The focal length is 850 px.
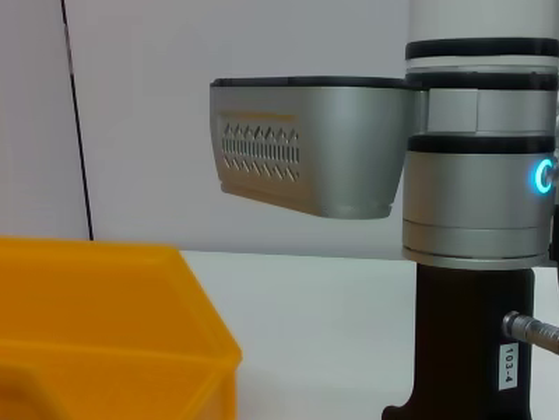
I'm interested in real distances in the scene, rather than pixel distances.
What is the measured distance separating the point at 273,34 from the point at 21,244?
1.167 feet

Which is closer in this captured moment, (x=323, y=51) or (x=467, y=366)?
(x=467, y=366)

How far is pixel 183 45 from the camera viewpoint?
782mm

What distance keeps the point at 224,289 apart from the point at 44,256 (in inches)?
10.54

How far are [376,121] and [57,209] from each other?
0.566 meters

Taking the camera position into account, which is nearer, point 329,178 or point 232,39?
point 329,178

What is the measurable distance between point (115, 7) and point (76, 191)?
0.177 m

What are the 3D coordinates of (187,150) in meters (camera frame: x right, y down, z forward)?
(-0.086, -0.056, 0.809)

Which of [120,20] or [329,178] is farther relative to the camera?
[120,20]

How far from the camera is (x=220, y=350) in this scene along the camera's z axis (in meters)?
0.463

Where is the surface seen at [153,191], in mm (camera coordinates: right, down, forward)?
(-122, -18, 829)

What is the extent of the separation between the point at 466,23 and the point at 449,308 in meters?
0.101

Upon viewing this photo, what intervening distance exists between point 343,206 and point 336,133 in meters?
0.025

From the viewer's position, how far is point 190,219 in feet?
2.719

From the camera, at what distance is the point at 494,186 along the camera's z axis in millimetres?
290

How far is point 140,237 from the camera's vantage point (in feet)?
2.775

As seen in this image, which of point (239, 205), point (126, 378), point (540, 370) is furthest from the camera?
point (239, 205)

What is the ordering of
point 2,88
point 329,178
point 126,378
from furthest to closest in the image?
point 2,88
point 126,378
point 329,178

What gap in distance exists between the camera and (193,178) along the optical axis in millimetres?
816

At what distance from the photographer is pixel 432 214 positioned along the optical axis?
0.300 meters

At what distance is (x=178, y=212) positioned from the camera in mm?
829

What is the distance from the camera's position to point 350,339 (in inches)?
24.55

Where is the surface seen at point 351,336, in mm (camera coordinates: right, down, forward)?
(53, 94, 626)
